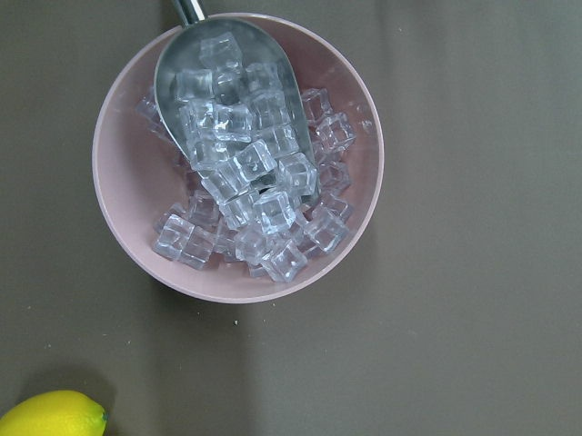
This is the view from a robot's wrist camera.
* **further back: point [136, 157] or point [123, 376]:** point [123, 376]
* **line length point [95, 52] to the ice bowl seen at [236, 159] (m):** 0.21
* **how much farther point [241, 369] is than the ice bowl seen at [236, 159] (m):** 0.08
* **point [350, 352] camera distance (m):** 0.38
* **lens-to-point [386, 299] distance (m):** 0.38
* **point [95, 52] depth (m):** 0.39
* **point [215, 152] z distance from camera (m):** 0.30
